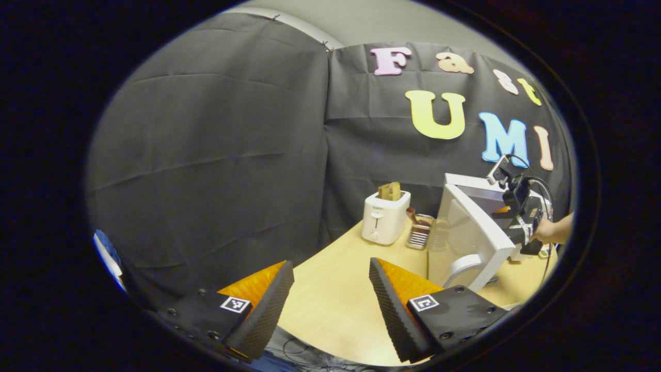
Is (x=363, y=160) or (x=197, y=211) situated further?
(x=363, y=160)

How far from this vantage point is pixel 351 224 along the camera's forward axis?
104.0cm

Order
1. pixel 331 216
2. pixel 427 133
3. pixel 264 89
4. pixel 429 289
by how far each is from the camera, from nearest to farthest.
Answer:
pixel 429 289
pixel 264 89
pixel 427 133
pixel 331 216

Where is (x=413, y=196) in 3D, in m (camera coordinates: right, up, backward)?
(0.455, -0.048, -0.822)

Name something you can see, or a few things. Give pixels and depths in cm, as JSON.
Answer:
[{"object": "microwave", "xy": [465, 199], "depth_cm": 26.7}, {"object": "white toaster", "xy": [384, 217], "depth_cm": 50.7}, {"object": "small metal rack", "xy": [419, 233], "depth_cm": 48.7}, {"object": "wooden table", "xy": [351, 289], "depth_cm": 32.6}]

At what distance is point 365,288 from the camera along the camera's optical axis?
32.9 cm

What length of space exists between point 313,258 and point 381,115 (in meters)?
0.879

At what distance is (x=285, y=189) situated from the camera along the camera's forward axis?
76.4 cm

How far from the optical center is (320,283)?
0.345 m

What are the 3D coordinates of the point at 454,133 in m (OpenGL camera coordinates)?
(0.672, 0.344, -0.658)

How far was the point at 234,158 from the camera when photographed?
0.544m

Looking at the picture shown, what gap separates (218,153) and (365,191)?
790mm

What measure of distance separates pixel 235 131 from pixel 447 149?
1010 mm

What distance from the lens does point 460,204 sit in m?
0.261

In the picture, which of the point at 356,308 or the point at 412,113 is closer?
the point at 356,308

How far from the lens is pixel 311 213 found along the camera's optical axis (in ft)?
3.013

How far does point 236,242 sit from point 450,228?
2.392 ft

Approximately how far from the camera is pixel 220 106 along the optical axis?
44.3 cm
